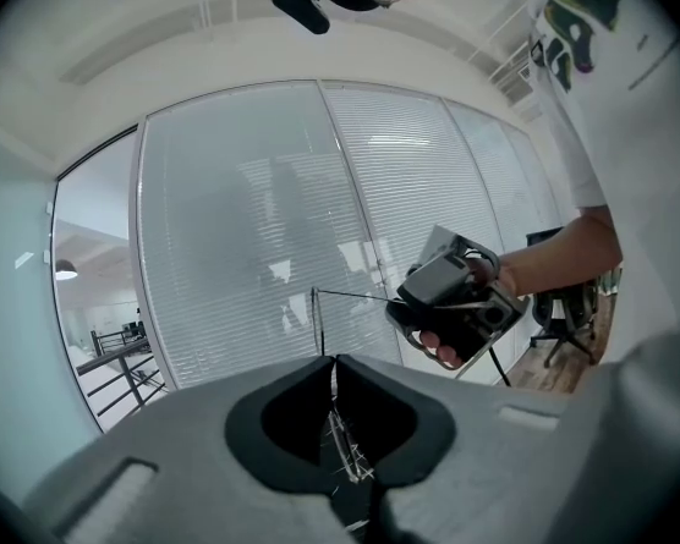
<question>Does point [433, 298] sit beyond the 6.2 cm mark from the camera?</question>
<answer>yes</answer>
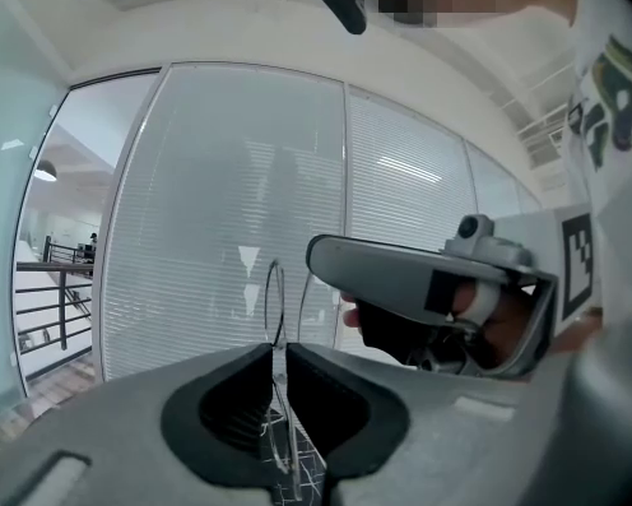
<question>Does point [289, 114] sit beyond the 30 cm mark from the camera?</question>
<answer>yes</answer>
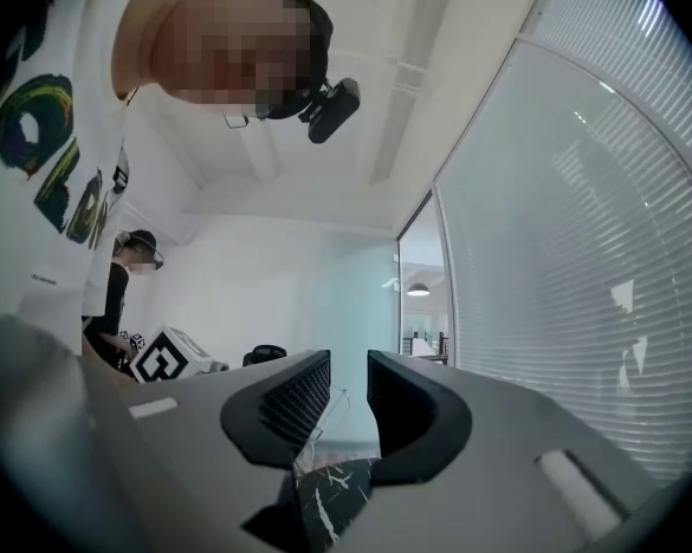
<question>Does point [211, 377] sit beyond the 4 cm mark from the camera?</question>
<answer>yes</answer>
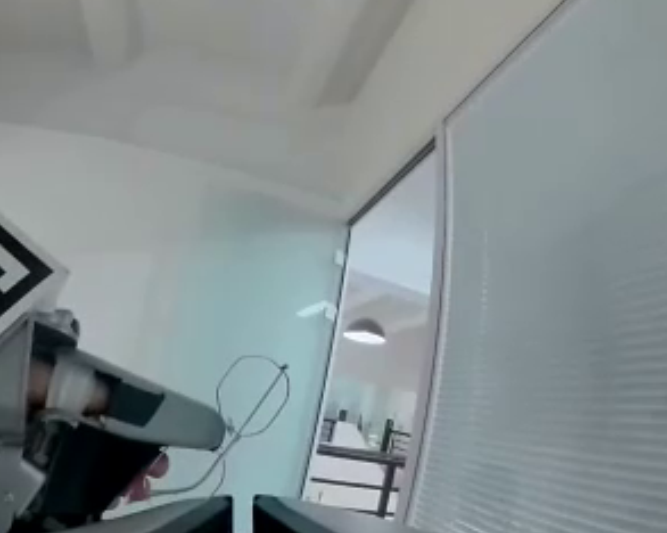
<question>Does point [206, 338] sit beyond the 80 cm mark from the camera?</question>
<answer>yes</answer>
